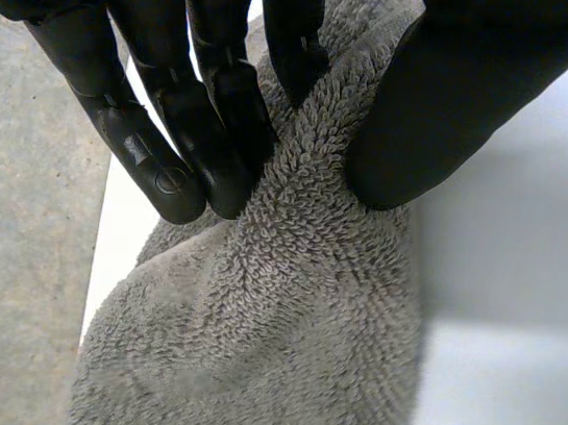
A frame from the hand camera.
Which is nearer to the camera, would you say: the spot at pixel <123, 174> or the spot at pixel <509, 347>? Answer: The spot at pixel <509, 347>.
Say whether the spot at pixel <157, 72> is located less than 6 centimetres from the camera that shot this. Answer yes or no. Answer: No.
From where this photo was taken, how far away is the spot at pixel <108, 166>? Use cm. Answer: 47.0 centimetres.
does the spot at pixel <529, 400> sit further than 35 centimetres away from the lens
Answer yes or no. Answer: No.
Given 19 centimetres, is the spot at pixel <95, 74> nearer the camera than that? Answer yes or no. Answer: Yes.
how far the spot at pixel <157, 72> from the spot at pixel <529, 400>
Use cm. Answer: 17.6 centimetres.
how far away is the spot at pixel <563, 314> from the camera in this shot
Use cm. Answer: 14.6 centimetres.
